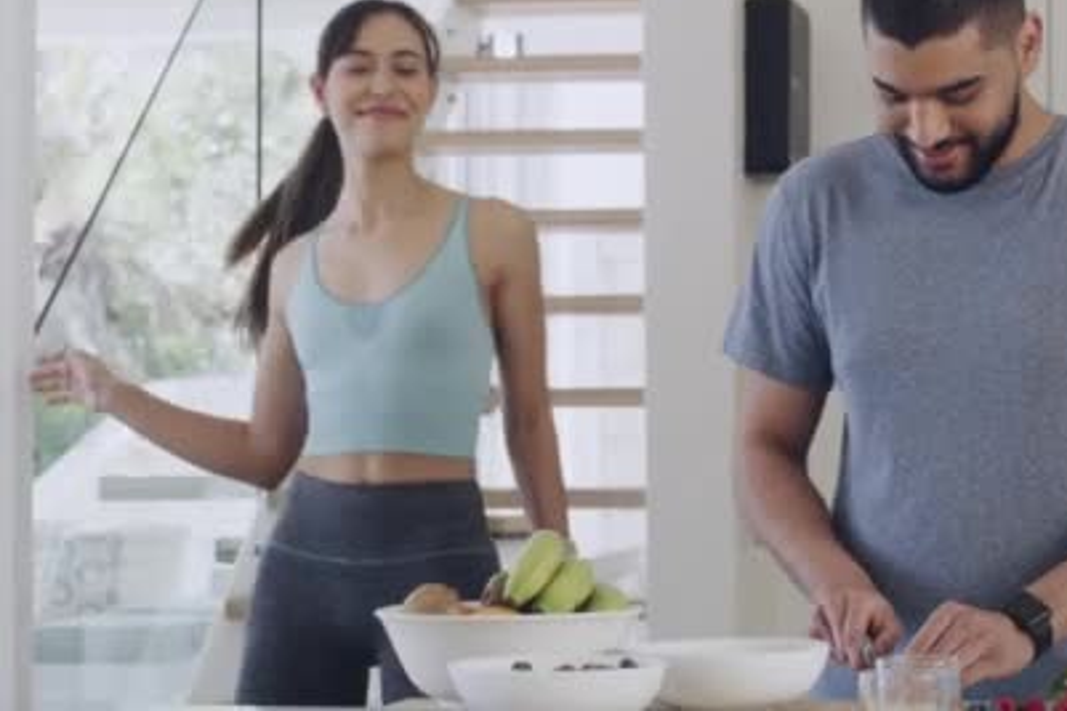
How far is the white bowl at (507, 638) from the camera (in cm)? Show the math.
Endpoints: (386, 634), (637, 636)
True span ~ 21.6 cm
Span in pixels = sqrt((637 - 386)**2 + (636 - 634)**2) = 251 px
Focal length ~ 2540 px
Distance = focal length * true span / span in pixels = 2540 * 21.6 / 251 = 218.6 cm
